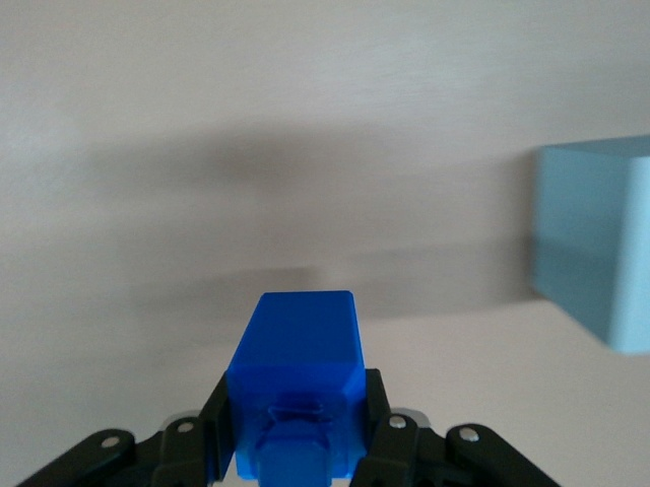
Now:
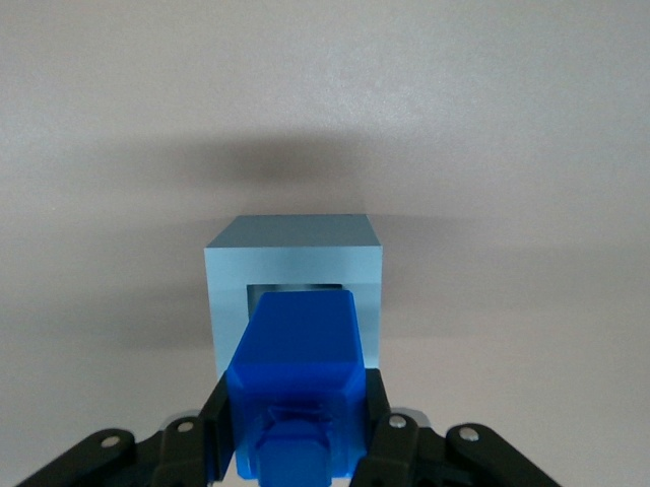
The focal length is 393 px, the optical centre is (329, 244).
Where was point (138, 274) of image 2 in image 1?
[411, 227]
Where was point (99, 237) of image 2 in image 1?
[368, 186]
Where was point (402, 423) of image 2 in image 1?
on the gripper
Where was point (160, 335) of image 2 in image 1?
[428, 298]
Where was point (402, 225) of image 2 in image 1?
out of view
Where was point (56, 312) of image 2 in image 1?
[310, 281]
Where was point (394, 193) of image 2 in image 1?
out of view
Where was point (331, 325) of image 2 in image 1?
on the gripper
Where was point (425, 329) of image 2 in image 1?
out of view
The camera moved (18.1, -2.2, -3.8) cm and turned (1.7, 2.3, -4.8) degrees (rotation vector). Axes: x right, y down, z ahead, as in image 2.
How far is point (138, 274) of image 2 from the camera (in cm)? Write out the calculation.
Match in image 1: (411, 227)
Lens distortion: small
Corrected for the turn = (411, 227) rotated by (-1.7, -2.3, 4.8) degrees = (395, 245)
Parallax in x = 395 - 138 = 257 px
Pixels from centre = 395 - 329 = 66 px
Depth = (focal length * move right - pixels from centre * move ahead) / parallax = (393 * 18.1 - 66 * (-3.8)) / 257 = (7113.3 - (-250.8)) / 257 = 7364.1 / 257 = 28.7 cm
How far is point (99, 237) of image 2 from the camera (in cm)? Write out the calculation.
Match in image 1: (368, 186)
Lens distortion: small
Corrected for the turn = (368, 186) rotated by (-1.7, -2.3, 4.8) degrees = (356, 201)
Parallax in x = 356 - 99 = 257 px
Pixels from centre = 356 - 329 = 27 px
Depth = (focal length * move right - pixels from centre * move ahead) / parallax = (393 * 18.1 - 27 * (-3.8)) / 257 = (7113.3 - (-102.6)) / 257 = 7215.9 / 257 = 28.1 cm
